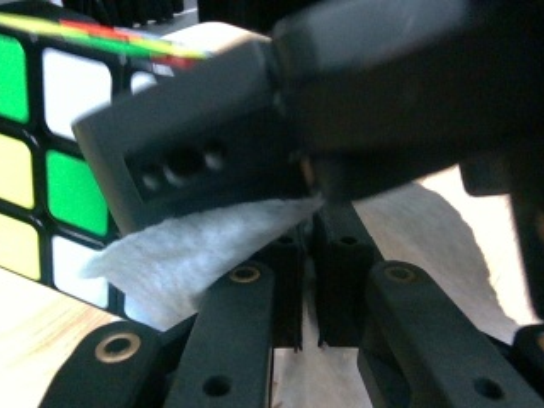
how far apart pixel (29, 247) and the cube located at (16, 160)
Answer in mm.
18 millimeters
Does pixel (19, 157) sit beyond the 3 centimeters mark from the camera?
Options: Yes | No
Yes
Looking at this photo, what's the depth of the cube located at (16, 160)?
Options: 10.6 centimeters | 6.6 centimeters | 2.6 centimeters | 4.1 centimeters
6.6 centimeters
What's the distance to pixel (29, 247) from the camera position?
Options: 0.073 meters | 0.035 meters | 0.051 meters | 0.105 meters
0.073 meters
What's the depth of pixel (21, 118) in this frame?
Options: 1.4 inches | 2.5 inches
2.5 inches
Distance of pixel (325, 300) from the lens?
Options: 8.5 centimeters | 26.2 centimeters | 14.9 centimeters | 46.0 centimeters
8.5 centimeters
